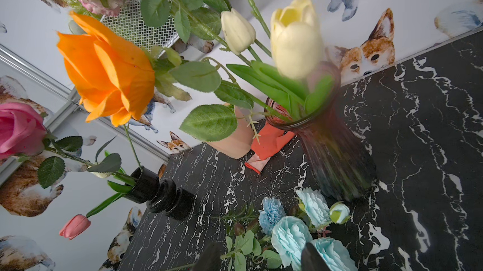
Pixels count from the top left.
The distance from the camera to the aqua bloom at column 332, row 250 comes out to 257 mm.
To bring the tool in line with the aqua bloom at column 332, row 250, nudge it right.
